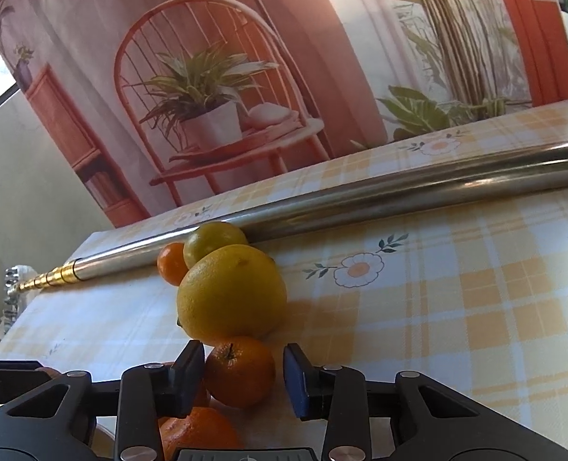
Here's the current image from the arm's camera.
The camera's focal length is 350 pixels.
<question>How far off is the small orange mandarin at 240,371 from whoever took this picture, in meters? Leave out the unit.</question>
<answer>0.134</answer>
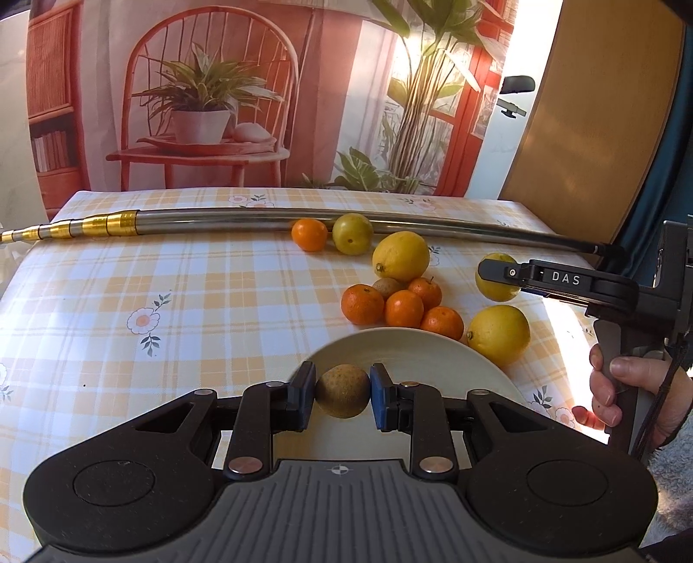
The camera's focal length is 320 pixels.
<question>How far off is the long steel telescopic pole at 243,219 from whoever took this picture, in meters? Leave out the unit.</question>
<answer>0.352</answer>
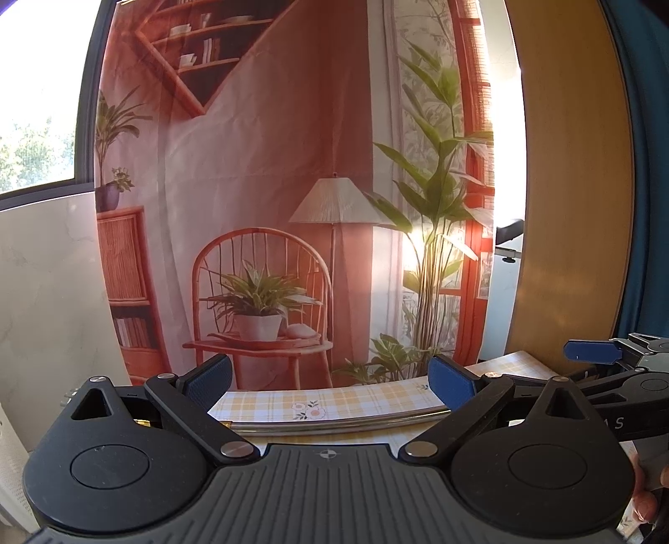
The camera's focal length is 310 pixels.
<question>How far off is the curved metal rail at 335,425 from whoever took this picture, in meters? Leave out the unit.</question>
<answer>0.502</answer>
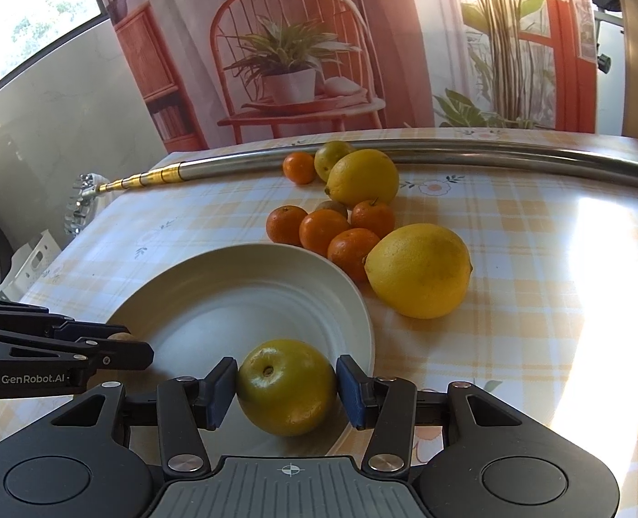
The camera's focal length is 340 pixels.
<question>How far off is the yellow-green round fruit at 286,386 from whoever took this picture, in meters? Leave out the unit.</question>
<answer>0.117</answer>
